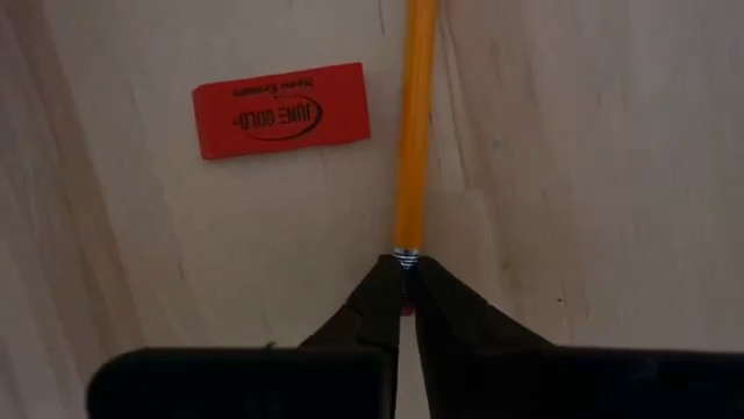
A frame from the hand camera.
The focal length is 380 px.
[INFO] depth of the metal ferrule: 10 centimetres.
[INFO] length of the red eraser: 4 centimetres.
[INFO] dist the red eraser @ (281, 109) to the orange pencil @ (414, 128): 3 centimetres.
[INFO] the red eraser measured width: 2 centimetres.
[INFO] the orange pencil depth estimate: 9 centimetres.
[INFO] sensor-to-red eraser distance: 9 centimetres.
